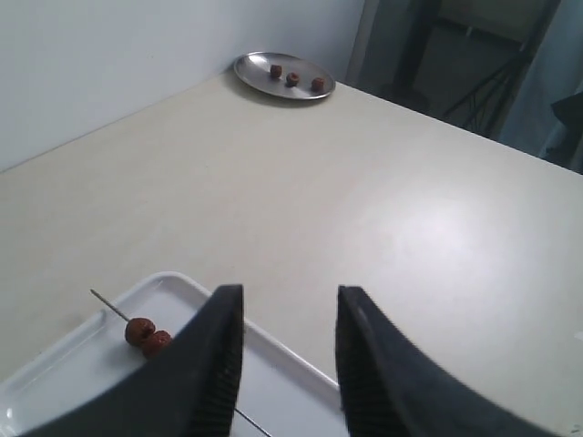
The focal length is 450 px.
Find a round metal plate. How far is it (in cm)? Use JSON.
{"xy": [301, 66], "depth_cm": 96.3}
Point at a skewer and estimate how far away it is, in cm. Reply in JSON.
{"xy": [110, 305], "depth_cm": 41.9}
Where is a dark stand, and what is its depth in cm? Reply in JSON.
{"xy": [455, 55], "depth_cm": 244.2}
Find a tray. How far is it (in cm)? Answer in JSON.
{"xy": [74, 365], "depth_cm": 37.4}
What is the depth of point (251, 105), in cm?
79.1
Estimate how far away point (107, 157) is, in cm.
60.9
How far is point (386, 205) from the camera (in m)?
0.612
